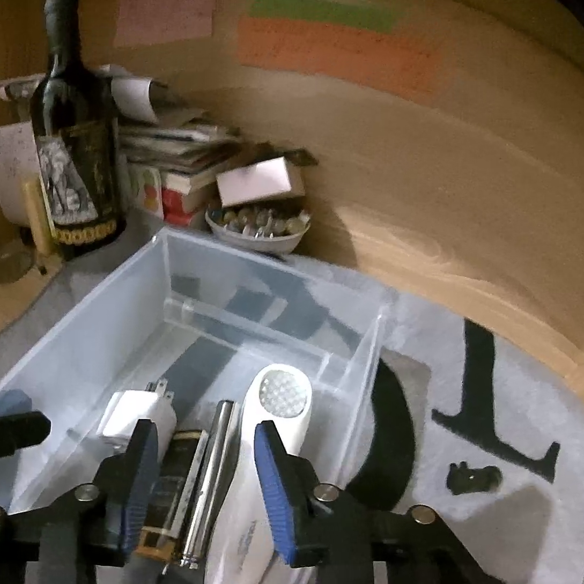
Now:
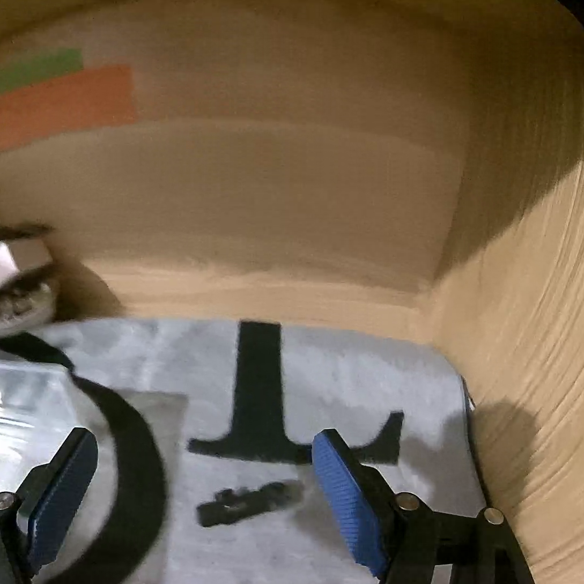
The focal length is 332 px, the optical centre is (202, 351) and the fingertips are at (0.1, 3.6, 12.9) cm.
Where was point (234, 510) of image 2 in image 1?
[463, 482]
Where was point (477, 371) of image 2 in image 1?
out of view
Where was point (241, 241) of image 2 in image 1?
[482, 248]
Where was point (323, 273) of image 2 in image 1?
[527, 302]
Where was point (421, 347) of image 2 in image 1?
[577, 397]
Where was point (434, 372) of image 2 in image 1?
out of view
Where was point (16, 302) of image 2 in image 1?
[274, 220]
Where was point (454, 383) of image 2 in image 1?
out of view
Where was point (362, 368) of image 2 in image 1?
[544, 396]
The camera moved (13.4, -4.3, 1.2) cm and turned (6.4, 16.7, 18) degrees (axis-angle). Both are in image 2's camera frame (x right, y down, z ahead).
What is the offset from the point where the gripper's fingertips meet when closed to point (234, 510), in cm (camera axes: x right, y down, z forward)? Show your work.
Match in image 1: (463, 482)
Lens distortion: too large to triangulate
Estimated depth ≈ 20.1 cm
Right of the camera ≈ 2.1 cm
Down from the camera ≈ 10.5 cm
Offset = (right, down, depth) − fingertips = (2.1, 10.5, 20.1) − (0.1, 3.6, 12.9) = (2.0, 6.9, 7.2) cm
Is that point where the fingertips would close? no
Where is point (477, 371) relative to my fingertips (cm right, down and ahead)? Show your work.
Match in image 1: out of view, so can't triangulate
Estimated depth ≈ 21.7 cm
Right of the camera ≈ 24.2 cm
Down from the camera ≈ 1.8 cm
Offset = (right, down, depth) − fingertips = (24.2, 1.8, 21.7) − (0.1, 3.6, 12.9) = (24.1, -1.8, 8.8) cm
Is that point where the fingertips would close? no
